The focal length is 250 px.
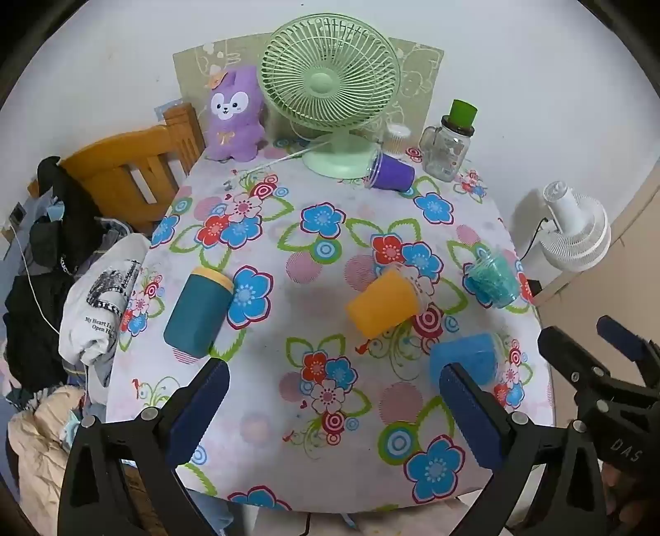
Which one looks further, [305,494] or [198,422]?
[305,494]

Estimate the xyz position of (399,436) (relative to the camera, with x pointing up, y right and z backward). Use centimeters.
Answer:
(-18.5, 8.3, -26.7)

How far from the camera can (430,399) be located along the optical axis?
0.952 ft

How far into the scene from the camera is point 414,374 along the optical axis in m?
0.306

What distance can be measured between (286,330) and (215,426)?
0.163m

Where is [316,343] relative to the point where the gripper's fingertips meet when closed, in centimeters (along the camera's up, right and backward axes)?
(-3.8, -2.1, -19.2)

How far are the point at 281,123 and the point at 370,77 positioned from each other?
0.338 meters

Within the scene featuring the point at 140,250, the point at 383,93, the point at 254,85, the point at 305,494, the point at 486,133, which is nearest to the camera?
the point at 305,494

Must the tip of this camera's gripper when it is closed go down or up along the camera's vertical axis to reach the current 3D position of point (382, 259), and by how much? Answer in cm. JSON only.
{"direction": "up", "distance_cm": 7.7}

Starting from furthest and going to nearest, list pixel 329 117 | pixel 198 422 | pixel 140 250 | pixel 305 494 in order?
pixel 140 250 > pixel 329 117 > pixel 305 494 > pixel 198 422

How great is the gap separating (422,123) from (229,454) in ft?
2.493

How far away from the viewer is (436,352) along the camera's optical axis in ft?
0.933

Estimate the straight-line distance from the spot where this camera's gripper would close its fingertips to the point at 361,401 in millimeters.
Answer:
194

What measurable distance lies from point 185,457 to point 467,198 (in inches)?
23.86

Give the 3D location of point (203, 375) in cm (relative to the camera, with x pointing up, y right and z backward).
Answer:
(-3.7, -5.3, -9.1)

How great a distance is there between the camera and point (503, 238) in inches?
17.14

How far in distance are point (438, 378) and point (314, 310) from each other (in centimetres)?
18.5

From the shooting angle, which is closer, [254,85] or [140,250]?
[254,85]

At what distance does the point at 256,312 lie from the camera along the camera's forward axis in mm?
339

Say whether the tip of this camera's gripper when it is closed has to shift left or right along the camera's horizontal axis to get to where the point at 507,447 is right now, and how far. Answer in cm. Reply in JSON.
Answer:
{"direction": "right", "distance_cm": 5.5}

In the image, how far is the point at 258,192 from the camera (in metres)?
0.453

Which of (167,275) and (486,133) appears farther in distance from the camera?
(486,133)

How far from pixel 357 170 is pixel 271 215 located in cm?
20.3

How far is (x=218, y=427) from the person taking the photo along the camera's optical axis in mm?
260

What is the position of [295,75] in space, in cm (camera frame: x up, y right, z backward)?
(30.2, -5.2, -26.5)

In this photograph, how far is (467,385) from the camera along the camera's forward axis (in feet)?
0.284

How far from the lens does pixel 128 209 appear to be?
67.7 centimetres
